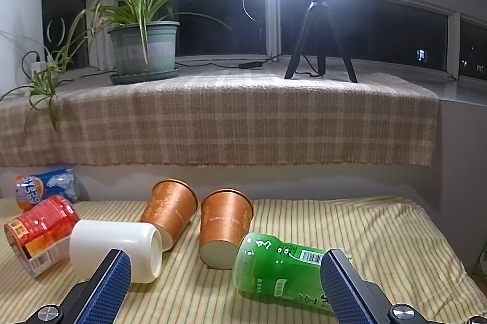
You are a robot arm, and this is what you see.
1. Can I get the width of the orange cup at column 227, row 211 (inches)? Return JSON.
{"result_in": 2.3}
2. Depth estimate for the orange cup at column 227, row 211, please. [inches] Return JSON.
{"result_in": 13.9}
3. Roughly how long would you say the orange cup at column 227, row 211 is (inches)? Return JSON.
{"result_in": 4.0}
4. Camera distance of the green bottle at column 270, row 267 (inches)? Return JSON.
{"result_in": 10.8}
